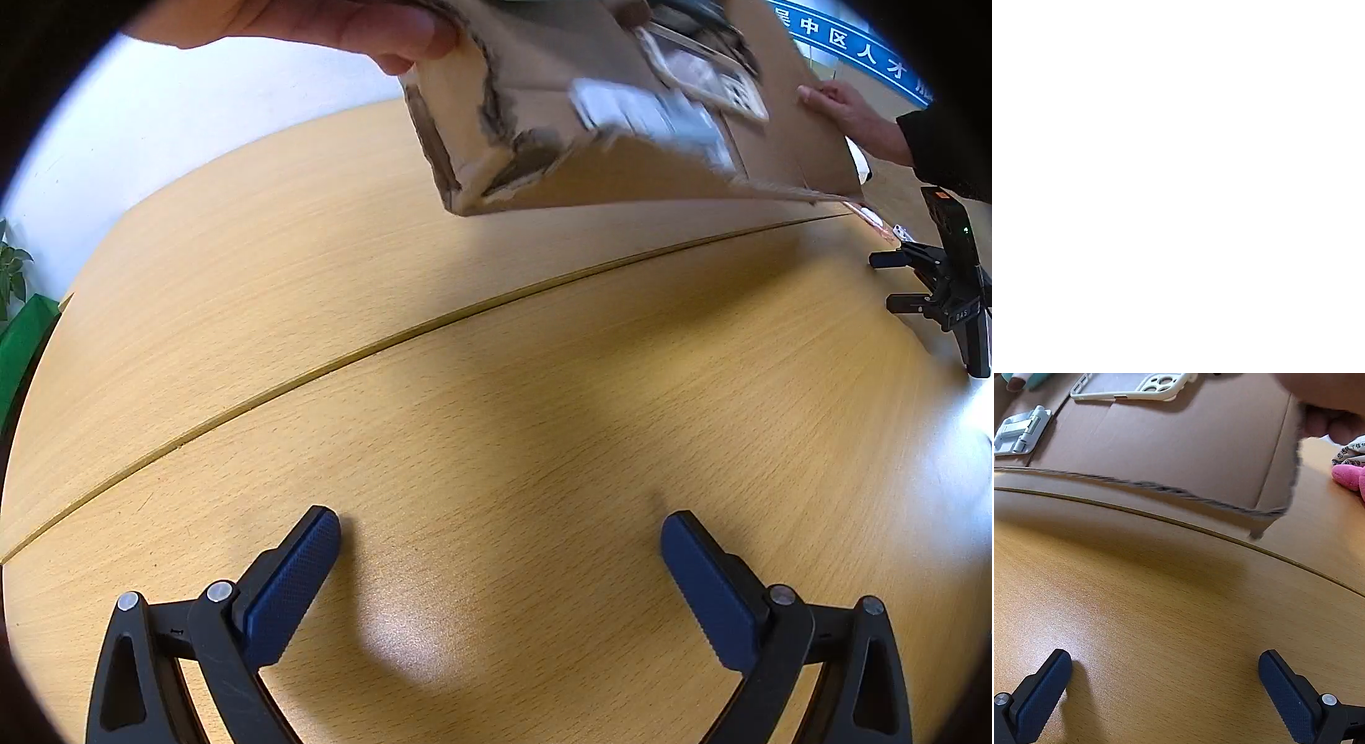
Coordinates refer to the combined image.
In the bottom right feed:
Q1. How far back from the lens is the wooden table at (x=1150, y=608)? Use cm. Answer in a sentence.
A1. In this image, the depth of the wooden table at (x=1150, y=608) is roughly 11.9 cm.

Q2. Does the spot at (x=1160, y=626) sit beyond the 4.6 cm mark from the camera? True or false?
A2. true

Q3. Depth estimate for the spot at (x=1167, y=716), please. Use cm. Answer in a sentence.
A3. From where the picture was taken, the spot at (x=1167, y=716) is about 8.3 cm away.

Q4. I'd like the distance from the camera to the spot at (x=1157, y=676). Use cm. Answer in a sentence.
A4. In camera coordinates, the spot at (x=1157, y=676) has a depth of 9.5 cm.

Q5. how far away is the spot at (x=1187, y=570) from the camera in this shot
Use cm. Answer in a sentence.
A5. The spot at (x=1187, y=570) has a depth from the camera of 14.0 cm.

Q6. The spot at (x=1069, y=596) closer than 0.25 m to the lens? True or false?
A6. true

